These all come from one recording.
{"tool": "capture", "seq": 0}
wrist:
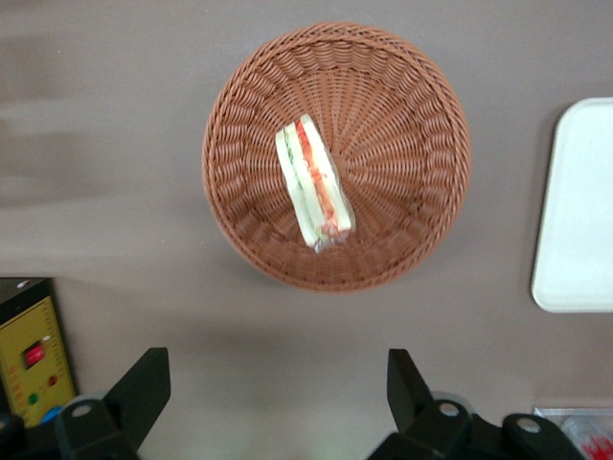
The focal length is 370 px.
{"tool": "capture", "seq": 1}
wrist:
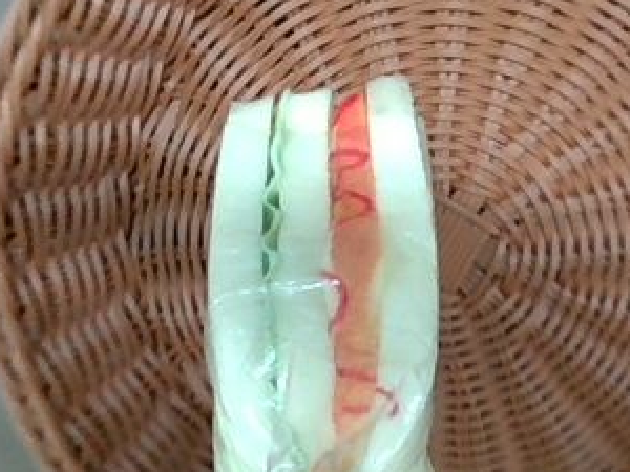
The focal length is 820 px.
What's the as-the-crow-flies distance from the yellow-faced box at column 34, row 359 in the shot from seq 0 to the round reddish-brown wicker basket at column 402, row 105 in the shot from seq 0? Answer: 572 millimeters
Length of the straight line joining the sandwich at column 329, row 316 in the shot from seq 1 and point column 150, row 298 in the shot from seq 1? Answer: 147 millimeters
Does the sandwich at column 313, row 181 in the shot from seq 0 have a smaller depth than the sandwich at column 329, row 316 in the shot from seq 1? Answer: no
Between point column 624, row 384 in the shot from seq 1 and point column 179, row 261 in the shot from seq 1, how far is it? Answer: 164 millimeters
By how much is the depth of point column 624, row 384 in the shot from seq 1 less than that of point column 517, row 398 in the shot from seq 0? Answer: 267 millimeters
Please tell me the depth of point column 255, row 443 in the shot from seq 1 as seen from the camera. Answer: 156 millimeters
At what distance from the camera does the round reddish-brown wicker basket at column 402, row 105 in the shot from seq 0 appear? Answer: 423 millimeters
